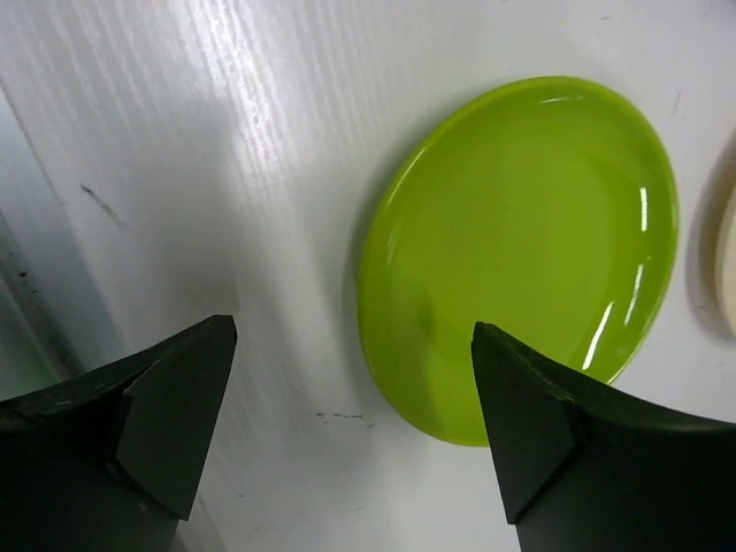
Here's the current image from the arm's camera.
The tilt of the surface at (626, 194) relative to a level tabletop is 19 degrees.
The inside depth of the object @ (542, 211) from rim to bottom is 1.3 centimetres.
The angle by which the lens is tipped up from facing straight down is 26 degrees.
